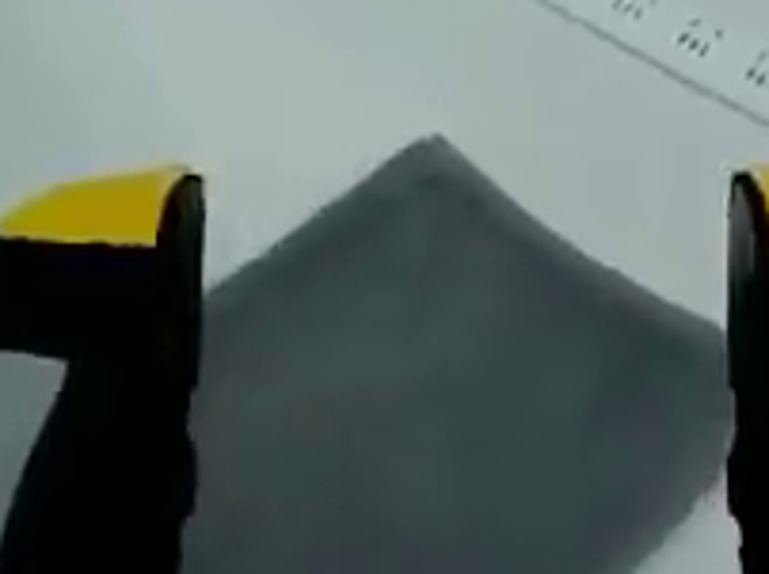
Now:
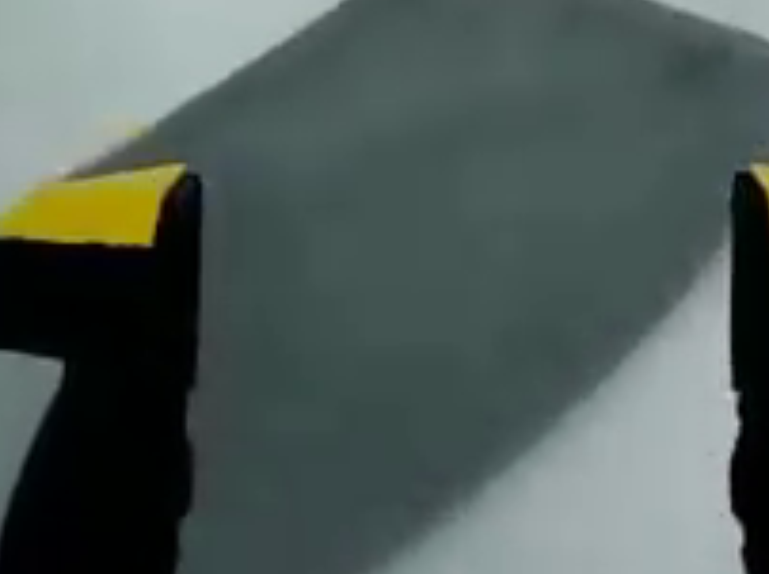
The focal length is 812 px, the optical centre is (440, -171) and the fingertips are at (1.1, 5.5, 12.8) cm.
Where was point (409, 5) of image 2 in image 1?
[362, 248]
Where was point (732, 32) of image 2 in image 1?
[694, 319]
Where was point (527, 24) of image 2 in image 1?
[473, 286]
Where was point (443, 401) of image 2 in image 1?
out of view
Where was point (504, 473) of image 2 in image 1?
out of view
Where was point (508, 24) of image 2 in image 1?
[453, 282]
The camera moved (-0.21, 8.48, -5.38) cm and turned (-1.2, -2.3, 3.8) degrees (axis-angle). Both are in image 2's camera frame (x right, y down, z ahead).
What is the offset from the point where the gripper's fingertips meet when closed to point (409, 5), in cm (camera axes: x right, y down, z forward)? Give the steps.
Match in image 1: (362, 248)
Lens distortion: too large to triangulate
Depth by eye ≈ 35.6 cm
Right of the camera ≈ -1.4 cm
Down from the camera ≈ 7.9 cm
Offset = (right, down, depth) − fingertips = (-1.4, 7.9, 35.6) − (1.1, 5.5, 12.8) = (-2.5, 2.4, 22.8) cm
Between the fingers? no
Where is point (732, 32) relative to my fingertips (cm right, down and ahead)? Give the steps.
Match in image 1: (694, 319)
Lens distortion: too large to triangulate
Depth by eye ≈ 29.3 cm
Right of the camera ≈ 11.3 cm
Down from the camera ≈ 7.9 cm
Offset = (right, down, depth) − fingertips = (11.3, 7.9, 29.3) − (1.1, 5.5, 12.8) = (10.2, 2.4, 16.5) cm
Between the fingers? no
